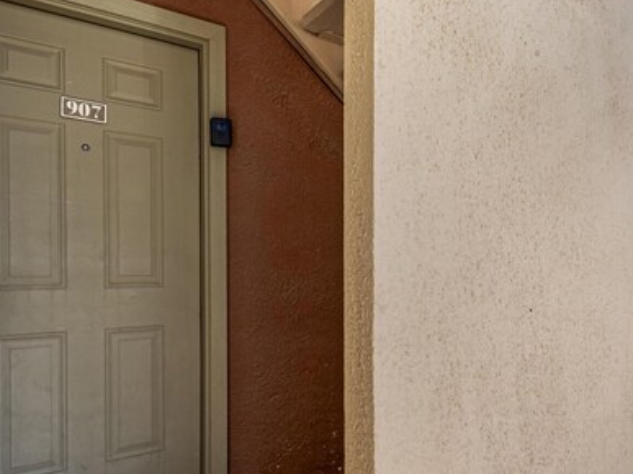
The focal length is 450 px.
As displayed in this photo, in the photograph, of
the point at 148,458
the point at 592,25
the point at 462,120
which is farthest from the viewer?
the point at 148,458

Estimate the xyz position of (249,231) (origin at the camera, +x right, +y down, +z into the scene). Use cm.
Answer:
(-33, -2, 240)

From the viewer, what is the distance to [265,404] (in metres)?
2.37

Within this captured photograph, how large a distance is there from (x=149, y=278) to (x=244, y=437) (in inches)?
36.3

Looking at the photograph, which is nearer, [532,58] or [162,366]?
[532,58]

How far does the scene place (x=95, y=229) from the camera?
2147 mm

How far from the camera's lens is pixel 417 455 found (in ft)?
4.10

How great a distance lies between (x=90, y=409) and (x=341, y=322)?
130 centimetres

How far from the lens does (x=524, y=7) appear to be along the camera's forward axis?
160cm

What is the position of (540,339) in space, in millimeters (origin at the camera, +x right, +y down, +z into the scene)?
(811, 370, 1538)

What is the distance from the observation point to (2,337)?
1.96 m

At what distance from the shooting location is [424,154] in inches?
52.4

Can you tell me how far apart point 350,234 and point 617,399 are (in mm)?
1422

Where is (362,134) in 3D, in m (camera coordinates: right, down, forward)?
(0.13, -0.28, 1.28)

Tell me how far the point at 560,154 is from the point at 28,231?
7.09 ft

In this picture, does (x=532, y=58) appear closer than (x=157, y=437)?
Yes

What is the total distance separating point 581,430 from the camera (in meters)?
1.62

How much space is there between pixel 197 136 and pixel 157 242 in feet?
1.84

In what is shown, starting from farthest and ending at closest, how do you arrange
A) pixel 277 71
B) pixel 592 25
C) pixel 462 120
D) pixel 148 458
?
1. pixel 277 71
2. pixel 148 458
3. pixel 592 25
4. pixel 462 120

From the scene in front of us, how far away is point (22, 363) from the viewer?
1.98 metres

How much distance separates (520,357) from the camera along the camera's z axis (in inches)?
58.6

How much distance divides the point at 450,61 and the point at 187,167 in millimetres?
1413
